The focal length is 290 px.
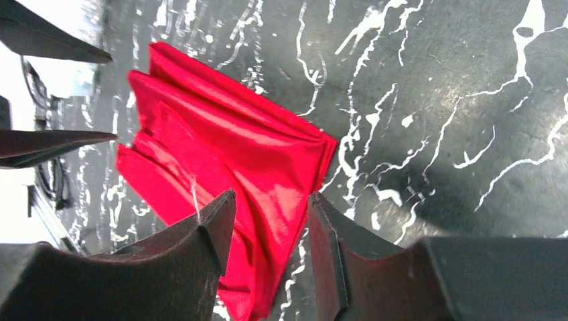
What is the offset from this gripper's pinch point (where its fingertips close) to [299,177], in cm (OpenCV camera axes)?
(1.9, -0.7, 6.6)

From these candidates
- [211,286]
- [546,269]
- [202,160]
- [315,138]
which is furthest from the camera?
[202,160]

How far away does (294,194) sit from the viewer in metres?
0.22

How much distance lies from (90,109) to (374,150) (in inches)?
16.87

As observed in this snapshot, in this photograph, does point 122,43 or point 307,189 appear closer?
point 307,189

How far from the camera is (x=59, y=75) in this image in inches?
15.21

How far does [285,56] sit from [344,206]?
0.12m

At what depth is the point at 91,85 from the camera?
0.41m

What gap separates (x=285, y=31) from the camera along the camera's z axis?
213 millimetres

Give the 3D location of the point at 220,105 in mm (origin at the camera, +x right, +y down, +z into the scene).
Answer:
(-55, -50, 249)

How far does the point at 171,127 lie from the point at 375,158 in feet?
0.69

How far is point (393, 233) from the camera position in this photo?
0.611ft

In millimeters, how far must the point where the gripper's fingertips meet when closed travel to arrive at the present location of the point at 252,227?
106

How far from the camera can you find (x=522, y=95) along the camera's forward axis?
140 millimetres

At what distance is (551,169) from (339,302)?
0.445 feet

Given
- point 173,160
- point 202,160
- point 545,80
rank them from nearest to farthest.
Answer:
point 545,80 < point 202,160 < point 173,160

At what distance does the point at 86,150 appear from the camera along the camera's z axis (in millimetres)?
457

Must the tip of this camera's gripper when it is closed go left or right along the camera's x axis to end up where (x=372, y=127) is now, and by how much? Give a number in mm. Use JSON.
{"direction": "right", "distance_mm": 64}

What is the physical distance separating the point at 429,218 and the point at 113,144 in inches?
15.70

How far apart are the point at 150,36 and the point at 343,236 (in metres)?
0.32

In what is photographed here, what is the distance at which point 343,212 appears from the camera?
20.5 cm

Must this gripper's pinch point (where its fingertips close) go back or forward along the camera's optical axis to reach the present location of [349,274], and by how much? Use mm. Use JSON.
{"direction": "back", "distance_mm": 88}

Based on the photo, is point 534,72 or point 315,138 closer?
point 534,72

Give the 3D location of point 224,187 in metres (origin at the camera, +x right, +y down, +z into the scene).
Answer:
(-0.055, 0.022, 0.268)

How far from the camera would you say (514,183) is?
146 millimetres

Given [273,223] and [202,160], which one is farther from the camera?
[202,160]

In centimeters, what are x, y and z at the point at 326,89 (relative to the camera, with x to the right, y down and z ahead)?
(2.9, -5.1, 20.1)
